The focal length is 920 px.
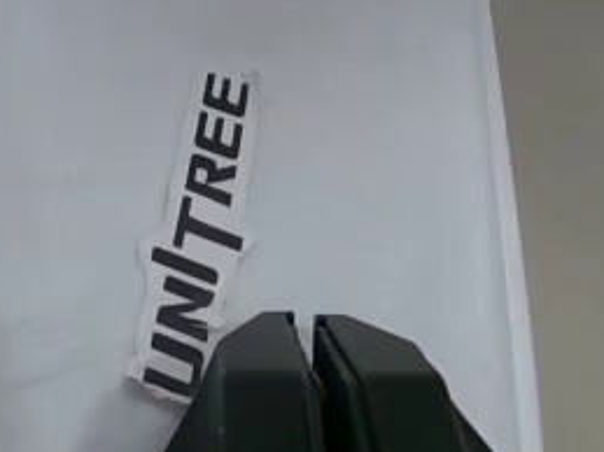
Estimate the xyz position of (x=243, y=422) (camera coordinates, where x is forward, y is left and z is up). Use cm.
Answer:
(6.9, 0.4, -1.5)

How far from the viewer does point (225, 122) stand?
121 millimetres

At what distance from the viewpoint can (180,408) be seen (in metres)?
0.096

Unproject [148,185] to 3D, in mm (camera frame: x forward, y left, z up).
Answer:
(113, 19, 5)

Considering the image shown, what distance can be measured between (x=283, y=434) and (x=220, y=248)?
43 mm

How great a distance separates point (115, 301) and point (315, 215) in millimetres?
27

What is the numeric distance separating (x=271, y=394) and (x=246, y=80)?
6.4cm

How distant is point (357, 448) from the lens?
0.068 metres

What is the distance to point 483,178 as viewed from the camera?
0.409ft

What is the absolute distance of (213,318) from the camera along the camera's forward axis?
103 millimetres

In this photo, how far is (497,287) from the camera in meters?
0.114

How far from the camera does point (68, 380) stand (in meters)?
0.095

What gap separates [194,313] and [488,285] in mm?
37

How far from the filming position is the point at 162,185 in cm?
11.3

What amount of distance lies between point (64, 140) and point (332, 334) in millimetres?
49

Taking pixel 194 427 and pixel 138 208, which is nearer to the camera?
pixel 194 427

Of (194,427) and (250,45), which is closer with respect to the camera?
(194,427)

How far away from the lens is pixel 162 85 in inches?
4.90

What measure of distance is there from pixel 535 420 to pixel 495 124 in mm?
46

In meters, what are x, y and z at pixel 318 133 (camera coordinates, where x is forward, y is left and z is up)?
(0.122, -0.002, 0.012)
